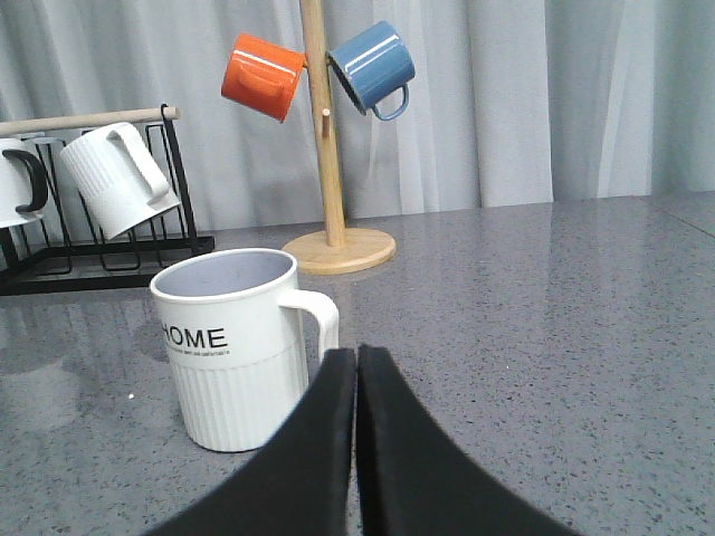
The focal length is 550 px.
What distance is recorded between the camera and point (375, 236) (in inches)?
25.64

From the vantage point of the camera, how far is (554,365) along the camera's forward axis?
372 mm

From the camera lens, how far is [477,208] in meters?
0.745

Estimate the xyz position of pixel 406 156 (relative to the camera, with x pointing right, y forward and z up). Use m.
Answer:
(0.069, 0.731, 0.131)

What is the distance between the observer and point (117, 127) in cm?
54.4

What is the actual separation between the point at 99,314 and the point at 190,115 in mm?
335

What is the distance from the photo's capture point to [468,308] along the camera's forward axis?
46.7cm

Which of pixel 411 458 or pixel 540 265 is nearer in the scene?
pixel 411 458

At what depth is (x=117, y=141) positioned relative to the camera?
0.551 m

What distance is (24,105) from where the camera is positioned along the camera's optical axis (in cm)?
77.0

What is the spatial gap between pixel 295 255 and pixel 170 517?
1.176ft

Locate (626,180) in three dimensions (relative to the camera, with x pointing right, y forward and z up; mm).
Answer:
(358, 728, 98)

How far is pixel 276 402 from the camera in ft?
1.013

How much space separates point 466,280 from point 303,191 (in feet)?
1.066

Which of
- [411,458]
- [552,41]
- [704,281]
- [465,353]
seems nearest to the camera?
[411,458]

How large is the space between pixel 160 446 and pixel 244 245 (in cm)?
39.4

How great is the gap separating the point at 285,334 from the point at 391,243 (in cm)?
32.6

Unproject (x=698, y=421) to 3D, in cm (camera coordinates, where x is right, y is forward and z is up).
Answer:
(19.0, 30.6, -9.2)

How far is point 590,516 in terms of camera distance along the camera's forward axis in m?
0.251

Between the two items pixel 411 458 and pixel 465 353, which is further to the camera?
pixel 465 353

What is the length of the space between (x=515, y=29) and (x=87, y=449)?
24.60 inches

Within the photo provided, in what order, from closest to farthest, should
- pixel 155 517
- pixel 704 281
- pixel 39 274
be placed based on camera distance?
pixel 155 517 → pixel 704 281 → pixel 39 274

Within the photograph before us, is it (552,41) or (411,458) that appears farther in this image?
(552,41)
